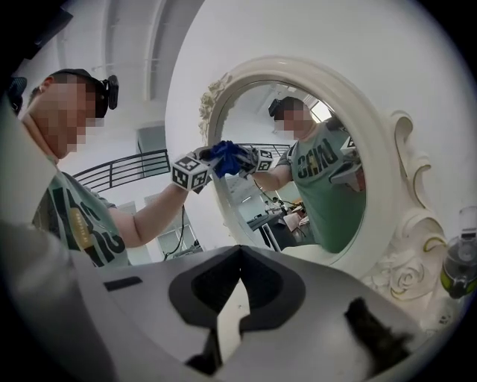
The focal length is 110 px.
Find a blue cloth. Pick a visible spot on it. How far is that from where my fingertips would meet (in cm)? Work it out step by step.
Where the fingertips would meet: pixel (231, 243), depth ≈ 10.7 cm
Blue cloth: pixel (229, 165), depth ≈ 39.3 cm
Forward = object depth - fingertip depth = 39.3 - 10.7 = 28.6 cm
Right of the fingertips ≈ -2.5 cm
Down from the fingertips ≈ -14.3 cm
Distance = √(forward² + right² + down²) = √(28.6² + (-2.5)² + (-14.3)²) = 32.1 cm
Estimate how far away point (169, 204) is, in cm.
35.4
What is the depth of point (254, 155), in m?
0.428
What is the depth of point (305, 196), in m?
0.556
